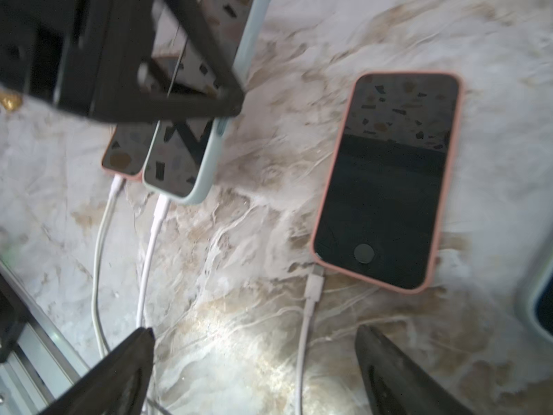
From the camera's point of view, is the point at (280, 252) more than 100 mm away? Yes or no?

yes

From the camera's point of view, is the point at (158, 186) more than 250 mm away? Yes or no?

no

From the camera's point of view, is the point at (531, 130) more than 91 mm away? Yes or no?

yes

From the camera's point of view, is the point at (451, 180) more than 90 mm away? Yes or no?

yes

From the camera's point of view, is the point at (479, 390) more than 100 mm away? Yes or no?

yes

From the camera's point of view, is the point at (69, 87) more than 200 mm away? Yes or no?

no

